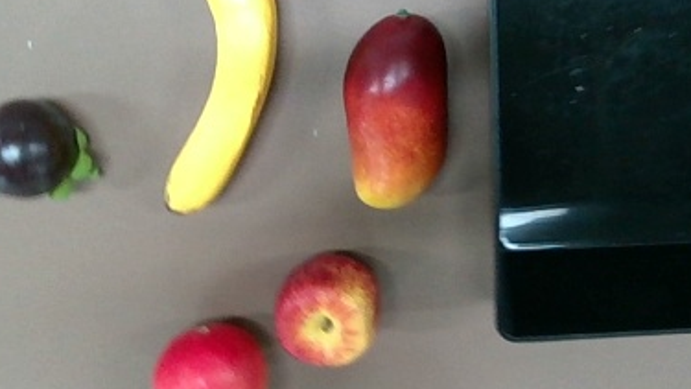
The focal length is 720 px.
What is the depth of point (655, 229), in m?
0.497
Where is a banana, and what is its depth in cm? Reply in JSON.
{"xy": [222, 58], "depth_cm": 42.4}
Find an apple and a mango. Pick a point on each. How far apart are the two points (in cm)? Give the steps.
Apple: pixel (327, 306), depth ≈ 45.5 cm
Mango: pixel (397, 109), depth ≈ 41.0 cm
Offset across the image ≈ 12.8 cm
Depth offset = 45.5 − 41.0 = 4.5 cm
Total distance = √(offset across the image² + depth offset²) = √(12.8² + 4.5²) = 13.6 cm
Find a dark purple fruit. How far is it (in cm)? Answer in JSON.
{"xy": [28, 148], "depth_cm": 42.9}
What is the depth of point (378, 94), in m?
0.408
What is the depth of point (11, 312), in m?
0.529
